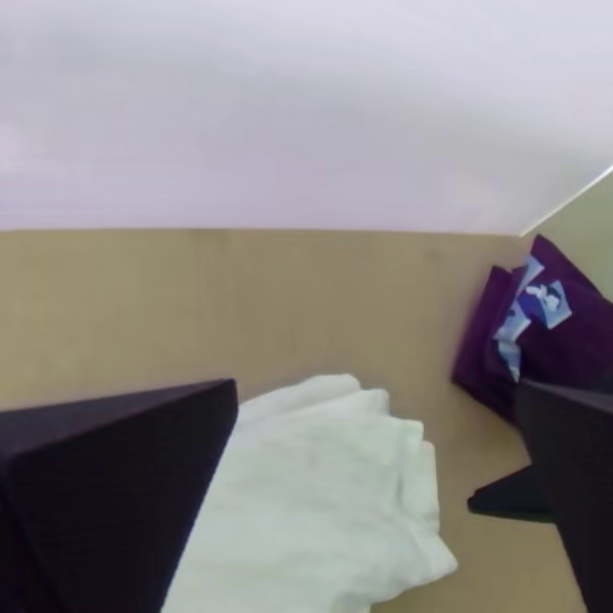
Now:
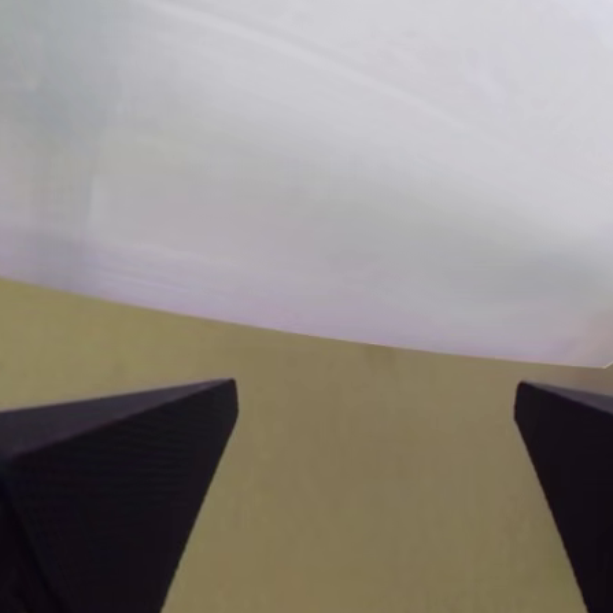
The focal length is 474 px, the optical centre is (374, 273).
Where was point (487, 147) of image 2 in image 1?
out of view
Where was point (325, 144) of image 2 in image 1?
[113, 4]
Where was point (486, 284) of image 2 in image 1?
[350, 148]
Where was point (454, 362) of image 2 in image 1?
[310, 238]
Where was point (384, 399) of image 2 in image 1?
[218, 290]
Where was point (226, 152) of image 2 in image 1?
[10, 39]
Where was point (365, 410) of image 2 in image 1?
[193, 305]
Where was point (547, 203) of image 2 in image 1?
[405, 44]
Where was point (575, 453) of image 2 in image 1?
on the gripper
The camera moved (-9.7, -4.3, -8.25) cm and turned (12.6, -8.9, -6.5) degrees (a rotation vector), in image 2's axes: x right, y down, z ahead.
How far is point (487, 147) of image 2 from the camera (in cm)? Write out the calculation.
Same point in image 1: out of view, so can't triangulate
Depth ≈ 51.0 cm
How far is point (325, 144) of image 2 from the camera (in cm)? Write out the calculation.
Same point in image 1: (113, 4)
Lens distortion: too large to triangulate
Depth ≈ 47.1 cm
